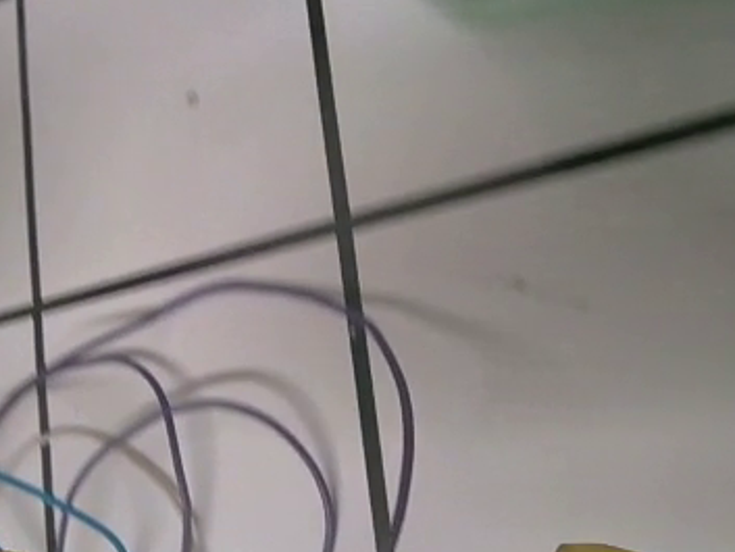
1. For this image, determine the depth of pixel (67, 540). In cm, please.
20.6 centimeters.
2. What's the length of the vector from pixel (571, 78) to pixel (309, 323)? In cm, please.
7.1 centimeters.
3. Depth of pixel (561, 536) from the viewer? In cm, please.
14.8 centimeters.
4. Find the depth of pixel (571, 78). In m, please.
0.155 meters.
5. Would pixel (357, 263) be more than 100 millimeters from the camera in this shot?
Yes.
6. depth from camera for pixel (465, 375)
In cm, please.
15.9 centimeters.
